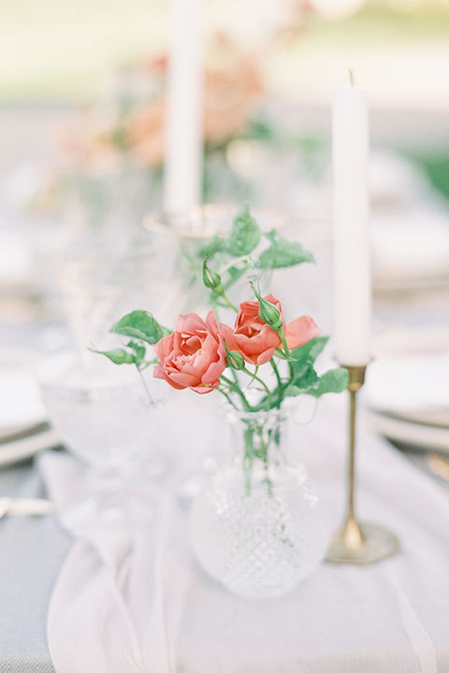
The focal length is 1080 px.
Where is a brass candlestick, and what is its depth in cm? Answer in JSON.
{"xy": [354, 531], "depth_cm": 72.0}
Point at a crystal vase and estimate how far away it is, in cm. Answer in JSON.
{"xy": [259, 513], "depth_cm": 65.7}
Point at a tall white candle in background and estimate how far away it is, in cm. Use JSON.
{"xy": [351, 226], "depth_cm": 66.9}
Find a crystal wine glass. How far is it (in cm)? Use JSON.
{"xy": [103, 436], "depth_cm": 73.8}
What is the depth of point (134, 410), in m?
0.735
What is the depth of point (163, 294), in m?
0.860
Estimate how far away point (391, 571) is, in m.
0.690
